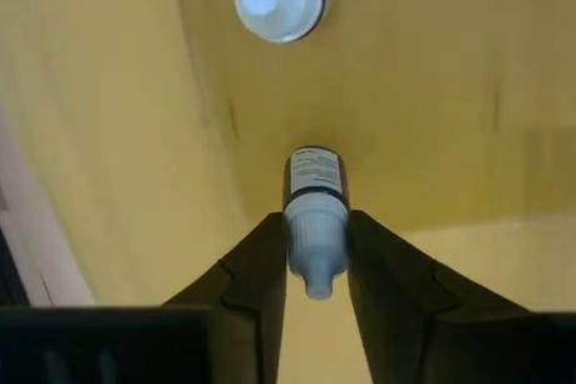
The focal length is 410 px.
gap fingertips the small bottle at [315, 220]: 0.5 inches
